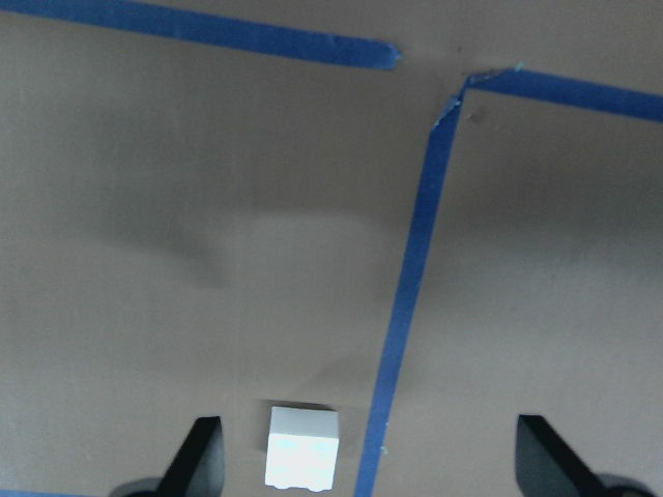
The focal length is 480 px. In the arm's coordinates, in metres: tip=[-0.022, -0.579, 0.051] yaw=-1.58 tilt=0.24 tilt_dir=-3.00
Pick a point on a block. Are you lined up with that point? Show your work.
Block: at (303, 447)
Where the gripper would land: (356, 326)
Offset right in the image ≈ -0.027 m
Offset up in the image ≈ -0.054 m
Image right, in the arm's axes = (cos(yaw), sin(yaw)) = (cos(-1.58), sin(-1.58)) = (-0.009, -1.000)
Image up, in the arm's axes = (-sin(yaw), cos(yaw)) = (1.000, -0.009)
Move = offset right × image right + offset up × image up = -0.027 × (-0.009, -1.000) + (-0.054) × (1.000, -0.009) = (-0.054, 0.027) m
Target = tip + move = (-0.022, -0.579) + (-0.054, 0.027) = (-0.076, -0.552) m
Length of the move = √((-0.054)² + 0.027²) = 0.060 m
Lined up (within 0.02 m)? 0.060 ≥ 0.02, so no
